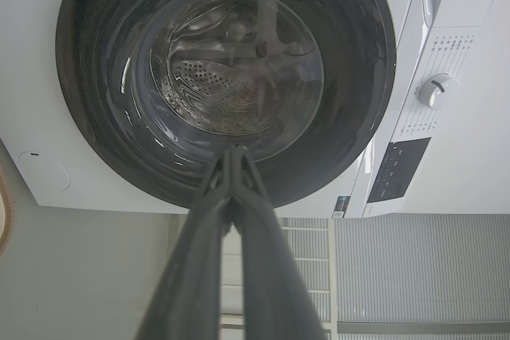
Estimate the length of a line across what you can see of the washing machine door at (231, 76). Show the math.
Real span ≈ 49.4 cm
Edge pixels: (58, 76), (393, 76)
Span in the image = 393 - 58 = 335 px
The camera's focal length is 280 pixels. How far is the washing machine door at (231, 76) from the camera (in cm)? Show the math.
Distance from the camera = focal length · real span / span in the image = 280 · 49.4 / 335 = 41.3 cm
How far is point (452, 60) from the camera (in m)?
0.418
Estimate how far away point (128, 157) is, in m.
0.489
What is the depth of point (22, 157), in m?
0.554
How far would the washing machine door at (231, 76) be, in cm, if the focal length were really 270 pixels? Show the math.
Distance from the camera = focal length · real span / span in the image = 270 · 49.4 / 335 = 39.8 cm
